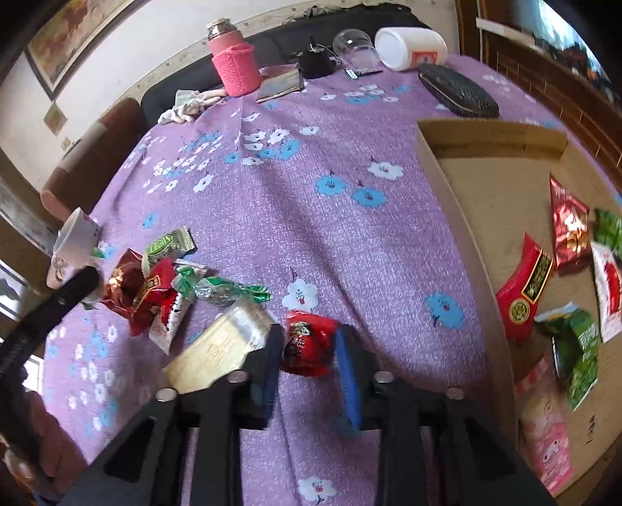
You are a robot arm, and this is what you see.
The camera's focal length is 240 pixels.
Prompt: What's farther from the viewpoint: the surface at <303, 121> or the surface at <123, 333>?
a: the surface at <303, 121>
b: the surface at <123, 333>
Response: a

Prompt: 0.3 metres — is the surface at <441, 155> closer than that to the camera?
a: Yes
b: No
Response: a

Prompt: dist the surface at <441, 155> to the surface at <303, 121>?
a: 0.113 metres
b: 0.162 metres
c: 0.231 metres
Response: b

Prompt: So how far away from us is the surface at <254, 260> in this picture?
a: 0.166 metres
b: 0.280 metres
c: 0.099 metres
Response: a

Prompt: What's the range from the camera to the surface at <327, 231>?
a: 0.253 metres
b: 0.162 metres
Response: b

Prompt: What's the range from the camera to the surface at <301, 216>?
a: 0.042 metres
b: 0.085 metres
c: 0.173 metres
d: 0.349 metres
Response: c

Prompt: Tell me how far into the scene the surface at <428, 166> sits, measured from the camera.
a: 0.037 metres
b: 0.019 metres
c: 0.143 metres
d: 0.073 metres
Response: c

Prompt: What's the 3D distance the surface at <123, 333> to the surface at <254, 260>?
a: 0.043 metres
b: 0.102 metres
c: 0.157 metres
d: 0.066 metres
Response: c

